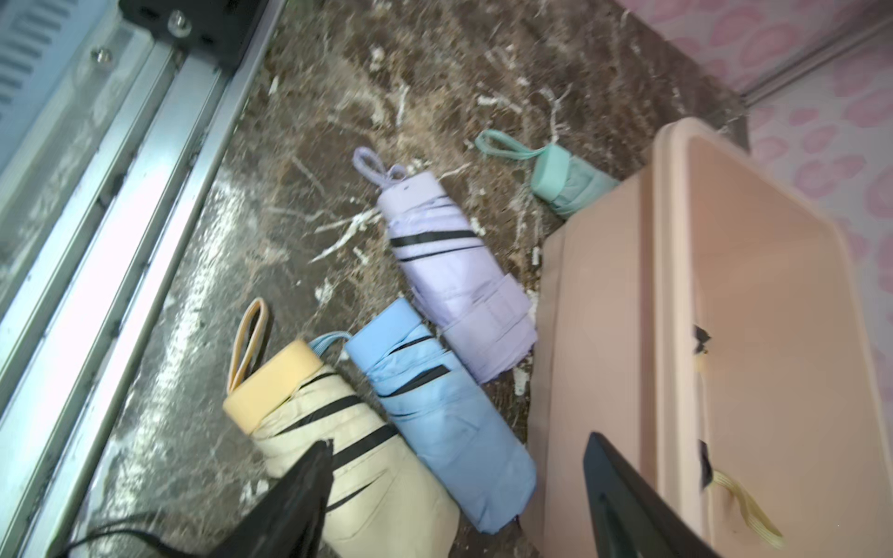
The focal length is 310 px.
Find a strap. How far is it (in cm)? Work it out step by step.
Position in the image: (519, 152)
Opposite edges: (475, 139), (542, 152)
Size in the image = √((542 − 475)² + (152 − 139)²) = 68 px
Actual size ≈ 6.9 cm
Distance from the camera = focal length × actual size ÷ size in the image = 310 × 6.9 ÷ 68 = 31.5 cm
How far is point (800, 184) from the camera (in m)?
0.50
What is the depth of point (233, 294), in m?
0.21
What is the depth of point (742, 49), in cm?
52.8
